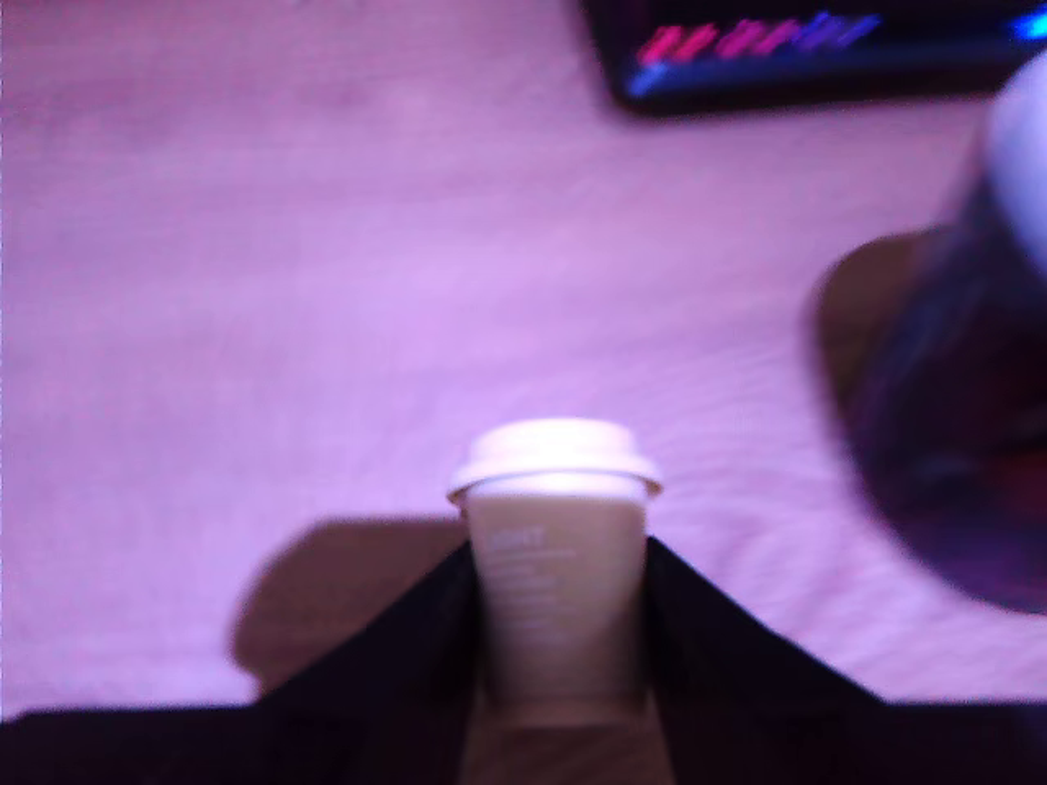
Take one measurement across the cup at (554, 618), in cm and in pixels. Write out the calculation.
Real size: about 4.3 cm
Edges: (554, 419), (554, 726)
Size in the image = 726 - 419 = 307 px
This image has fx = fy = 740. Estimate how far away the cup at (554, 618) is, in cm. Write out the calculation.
Distance from the camera = focal length * real size / size in the image = 740 * 4.3 / 307 = 10.4 cm
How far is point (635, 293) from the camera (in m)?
0.190
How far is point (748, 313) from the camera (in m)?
0.188
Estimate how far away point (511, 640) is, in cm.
10.6
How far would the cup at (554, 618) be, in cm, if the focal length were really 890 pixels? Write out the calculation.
Distance from the camera = focal length * real size / size in the image = 890 * 4.3 / 307 = 12.5 cm
